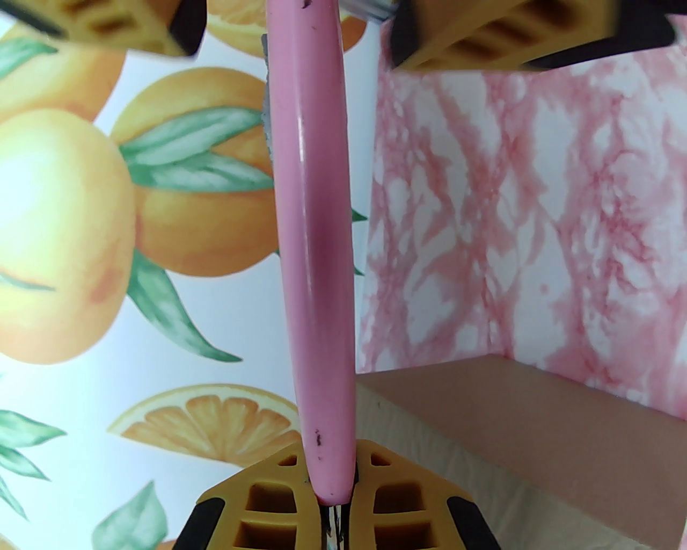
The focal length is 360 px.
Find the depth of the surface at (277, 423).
Estimated at 49.4 centimetres.
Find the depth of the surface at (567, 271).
Estimated at 24.7 centimetres.
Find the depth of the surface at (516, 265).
Estimated at 29.3 centimetres.
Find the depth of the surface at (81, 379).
Estimated at 35.1 centimetres.
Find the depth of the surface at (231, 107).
Estimated at 40.6 centimetres.
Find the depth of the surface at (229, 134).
Estimated at 41.0 centimetres.
